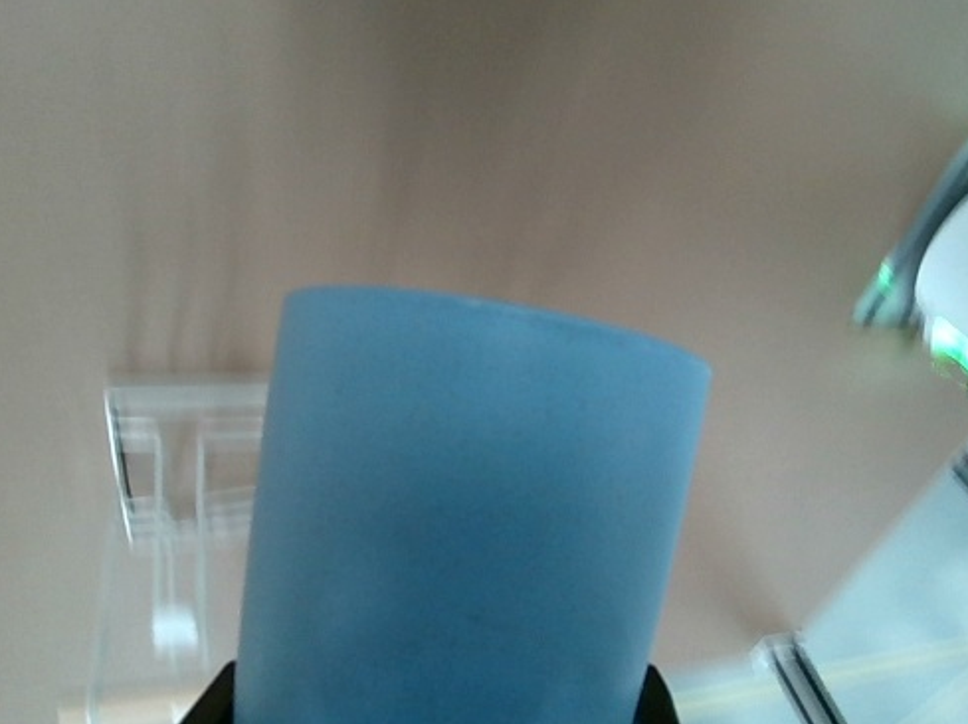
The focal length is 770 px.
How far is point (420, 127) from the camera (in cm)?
39.0
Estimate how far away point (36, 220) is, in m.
0.370
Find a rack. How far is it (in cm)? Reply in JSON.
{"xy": [169, 533], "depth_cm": 54.3}
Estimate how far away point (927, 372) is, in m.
0.664
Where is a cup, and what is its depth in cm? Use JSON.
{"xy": [466, 570], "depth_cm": 10.2}
